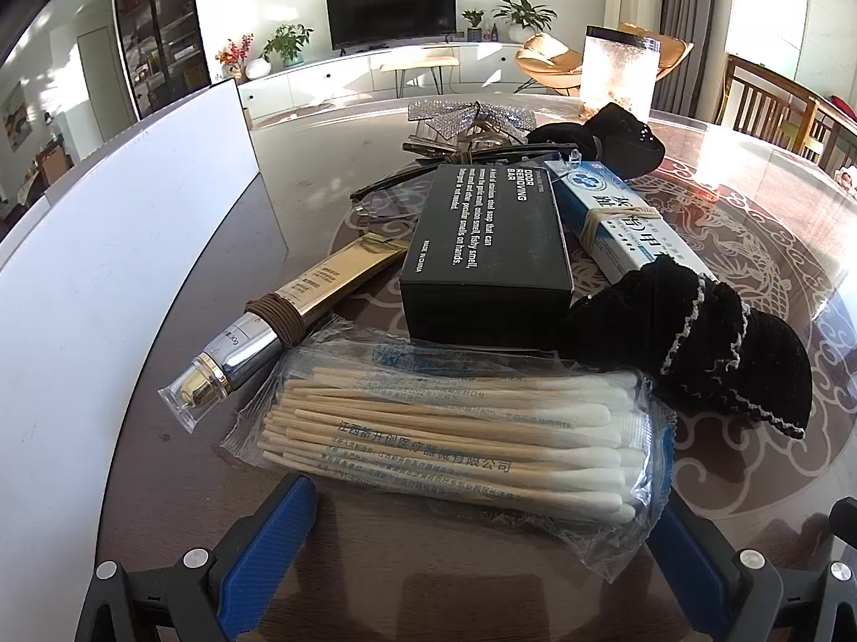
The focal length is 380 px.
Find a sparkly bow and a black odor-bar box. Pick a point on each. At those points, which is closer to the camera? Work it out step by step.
Sparkly bow: at (449, 118), depth: about 19.5 cm
Black odor-bar box: at (486, 267), depth: about 12.4 cm
Comparison: 12.4 < 19.5
Closer to the camera: black odor-bar box
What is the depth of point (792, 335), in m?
0.102
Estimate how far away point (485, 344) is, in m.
0.143
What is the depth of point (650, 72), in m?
0.287
